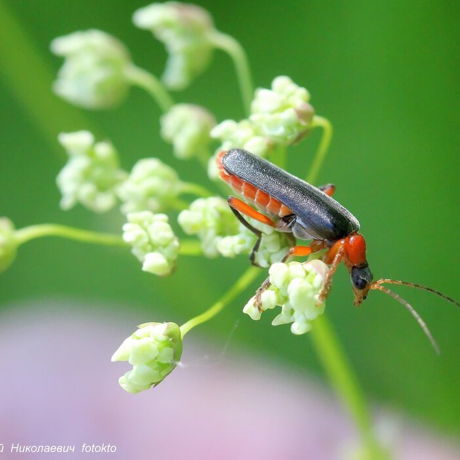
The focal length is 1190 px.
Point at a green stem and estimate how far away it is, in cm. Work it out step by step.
Position in the image: (88, 237)
Opposite edges: (16, 231), (201, 248)
Apparent size = sqrt((201 - 16)^2 + (248 - 231)^2) = 186 px
Physical size: about 1.1 cm
Distance = focal length * physical size / apparent size = 1190 * 1.1 / 186 = 7.0 cm
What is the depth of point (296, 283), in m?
0.061
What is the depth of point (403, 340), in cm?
9.1
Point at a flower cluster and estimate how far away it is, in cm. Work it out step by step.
Position in the image: (158, 180)
Opposite edges: (130, 390), (186, 4)
Apparent size = sqrt((186 - 130)^2 + (390 - 4)^2) = 390 px
Physical size: about 2.3 cm
Distance = focal length * physical size / apparent size = 1190 * 2.3 / 390 = 7.0 cm
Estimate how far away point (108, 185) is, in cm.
7.3
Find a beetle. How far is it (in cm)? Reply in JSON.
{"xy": [306, 224], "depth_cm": 7.0}
